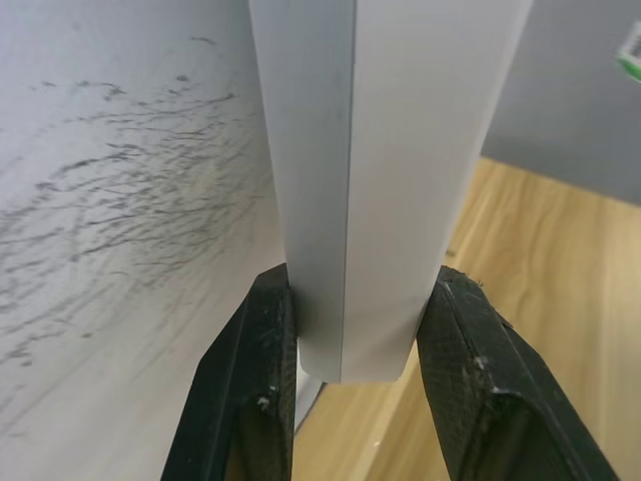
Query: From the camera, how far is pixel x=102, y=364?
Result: 10.2 centimeters.
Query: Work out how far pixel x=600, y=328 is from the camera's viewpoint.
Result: 35.1 centimeters.
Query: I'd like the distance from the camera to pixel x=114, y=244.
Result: 8.9 centimeters.
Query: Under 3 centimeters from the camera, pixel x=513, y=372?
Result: No.
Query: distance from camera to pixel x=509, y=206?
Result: 47.6 centimeters.
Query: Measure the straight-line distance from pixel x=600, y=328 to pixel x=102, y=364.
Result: 40.2 centimeters.
